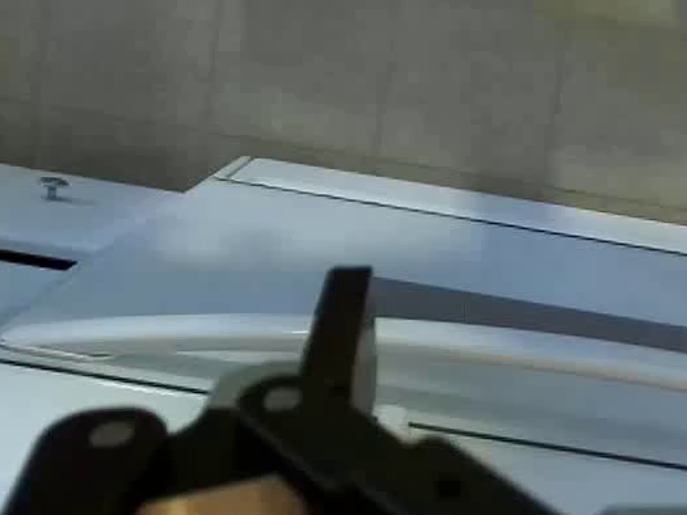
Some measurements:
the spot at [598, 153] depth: 1.23 m
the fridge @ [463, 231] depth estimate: 0.94 m
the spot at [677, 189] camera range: 1.23 m
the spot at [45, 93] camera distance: 1.31 m
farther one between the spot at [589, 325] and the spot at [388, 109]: The spot at [388, 109]
